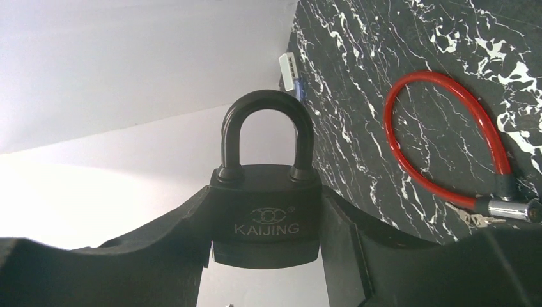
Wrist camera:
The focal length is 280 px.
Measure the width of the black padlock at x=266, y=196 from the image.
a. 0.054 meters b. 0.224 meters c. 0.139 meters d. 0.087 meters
a
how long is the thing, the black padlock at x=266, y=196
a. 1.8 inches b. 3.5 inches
b
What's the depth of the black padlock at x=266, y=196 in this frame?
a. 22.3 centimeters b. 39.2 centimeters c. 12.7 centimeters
c
